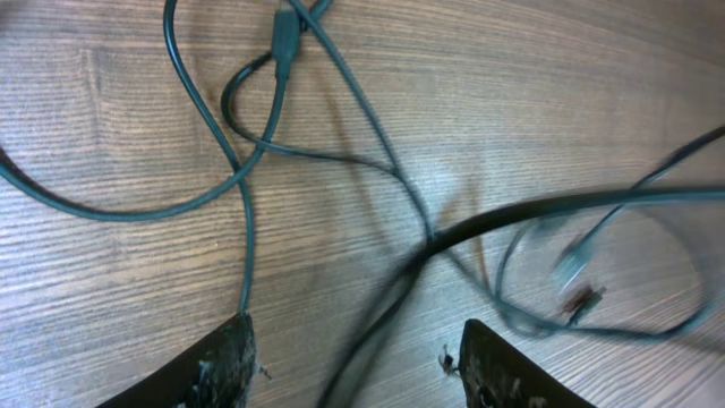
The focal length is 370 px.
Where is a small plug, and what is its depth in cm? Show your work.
Position in the image: (288, 32)
Edge pixels: (272, 39), (299, 42)
Size in the image = sqrt((299 - 272)**2 + (42 - 39)**2) = 27 px
Physical size ~ 1.3 cm
Distance from the camera = focal length * physical size / size in the image = 370 * 1.3 / 27 = 17.8 cm
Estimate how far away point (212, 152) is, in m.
0.164
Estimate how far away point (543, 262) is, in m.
0.285
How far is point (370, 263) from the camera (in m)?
0.207
